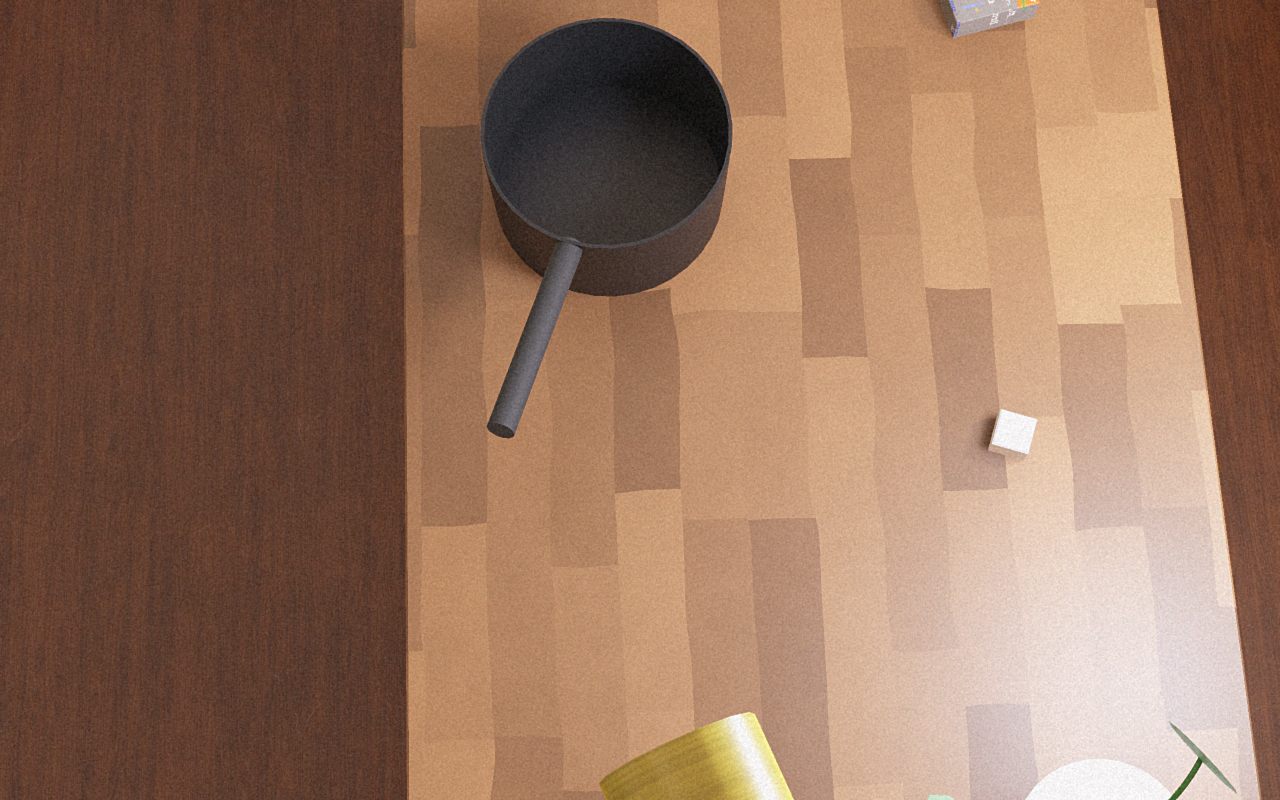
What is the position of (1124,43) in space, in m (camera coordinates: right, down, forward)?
(0.420, -0.309, 1.747)

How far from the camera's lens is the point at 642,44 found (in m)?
1.65

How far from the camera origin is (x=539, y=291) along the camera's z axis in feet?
5.09

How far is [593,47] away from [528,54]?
0.06m

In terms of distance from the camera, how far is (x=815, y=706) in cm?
157.5

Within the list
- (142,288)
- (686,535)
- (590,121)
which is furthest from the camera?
(142,288)

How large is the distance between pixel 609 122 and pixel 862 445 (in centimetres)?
35.3

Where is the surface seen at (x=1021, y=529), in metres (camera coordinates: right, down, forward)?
(0.306, 0.104, 1.617)

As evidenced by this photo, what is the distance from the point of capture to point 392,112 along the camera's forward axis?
107.56 inches

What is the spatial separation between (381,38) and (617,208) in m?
1.17

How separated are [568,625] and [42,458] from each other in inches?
48.21

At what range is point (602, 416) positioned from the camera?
164.6 cm

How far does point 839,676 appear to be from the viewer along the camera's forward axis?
158.2 cm

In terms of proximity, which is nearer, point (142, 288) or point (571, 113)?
point (571, 113)

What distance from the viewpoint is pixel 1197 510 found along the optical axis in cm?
162.1

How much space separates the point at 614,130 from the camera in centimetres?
171.8

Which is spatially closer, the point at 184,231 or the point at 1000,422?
the point at 1000,422
